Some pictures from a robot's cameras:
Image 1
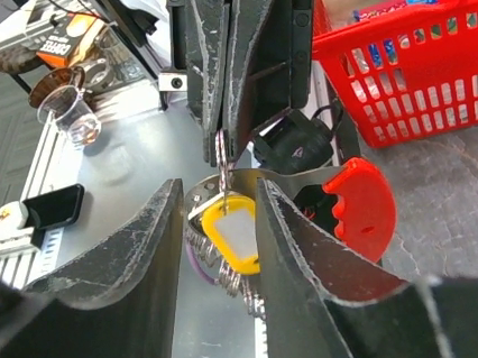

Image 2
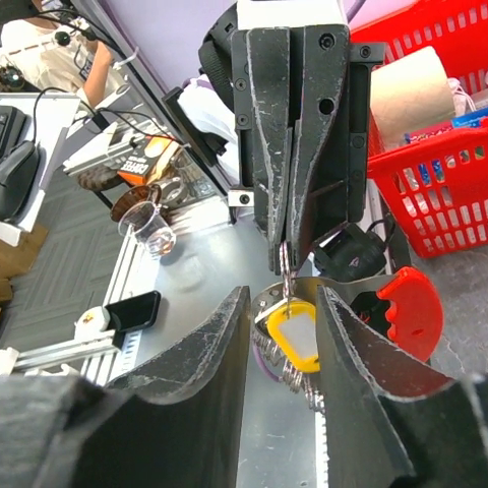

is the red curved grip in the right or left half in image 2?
right

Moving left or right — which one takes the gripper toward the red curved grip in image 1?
right

